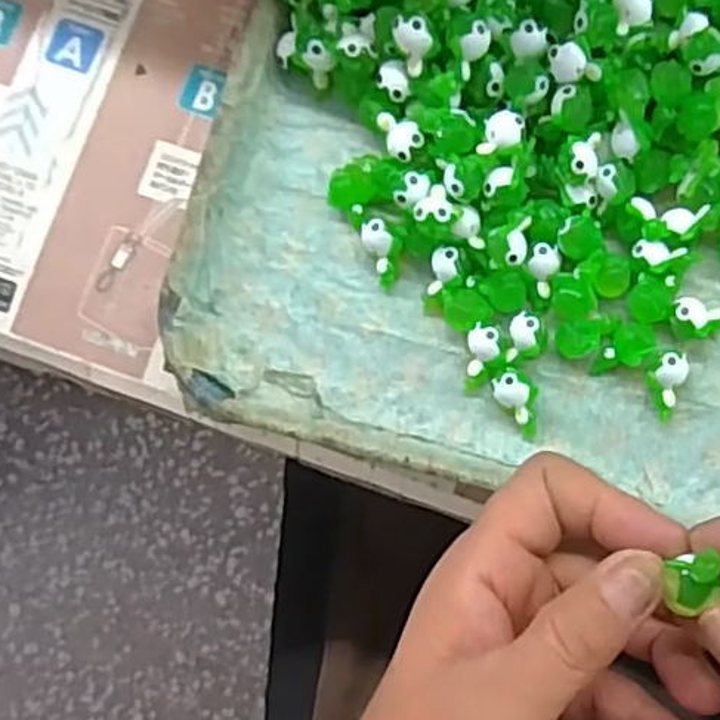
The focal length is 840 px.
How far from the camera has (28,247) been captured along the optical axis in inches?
15.54

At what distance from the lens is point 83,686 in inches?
46.12

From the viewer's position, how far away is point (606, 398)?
0.310m

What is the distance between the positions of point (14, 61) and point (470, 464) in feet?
0.855

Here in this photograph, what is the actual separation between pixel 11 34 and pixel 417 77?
18.4 centimetres

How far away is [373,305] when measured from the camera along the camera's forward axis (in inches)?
13.53

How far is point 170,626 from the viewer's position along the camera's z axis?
115.1cm

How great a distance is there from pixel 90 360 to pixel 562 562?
219 millimetres

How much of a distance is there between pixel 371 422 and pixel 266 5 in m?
0.166

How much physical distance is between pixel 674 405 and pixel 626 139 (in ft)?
0.325

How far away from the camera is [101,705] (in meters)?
1.158

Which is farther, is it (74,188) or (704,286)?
(74,188)

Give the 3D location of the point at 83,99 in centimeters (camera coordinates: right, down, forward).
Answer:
(-10.7, -10.3, 40.2)

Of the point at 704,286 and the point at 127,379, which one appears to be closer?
the point at 704,286

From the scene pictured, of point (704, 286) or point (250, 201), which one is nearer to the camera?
point (704, 286)

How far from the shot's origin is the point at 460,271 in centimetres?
32.4

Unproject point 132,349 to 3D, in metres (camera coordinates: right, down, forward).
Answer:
(-0.087, -0.001, 0.375)

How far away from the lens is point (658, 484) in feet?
0.976

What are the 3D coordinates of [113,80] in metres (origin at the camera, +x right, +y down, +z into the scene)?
(-0.094, -0.111, 0.398)

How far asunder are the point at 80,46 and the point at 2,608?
3.325 feet

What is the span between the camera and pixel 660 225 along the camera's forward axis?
30.1cm
